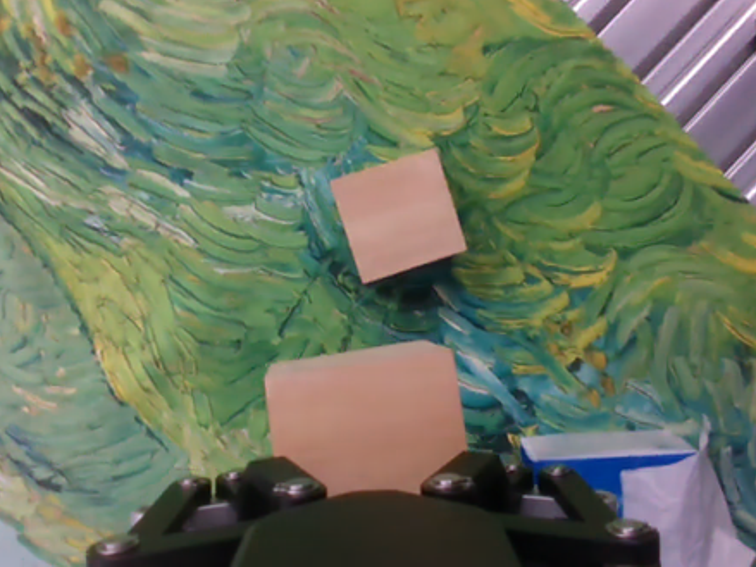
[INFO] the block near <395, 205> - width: 59 millimetres
